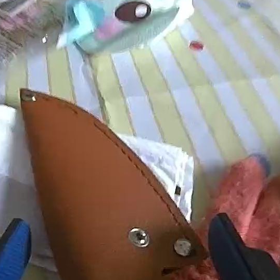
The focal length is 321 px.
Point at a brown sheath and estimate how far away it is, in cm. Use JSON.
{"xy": [104, 210], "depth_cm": 12.0}
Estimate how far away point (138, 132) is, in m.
0.165
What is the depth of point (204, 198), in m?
0.143
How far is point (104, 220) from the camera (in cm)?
11.7
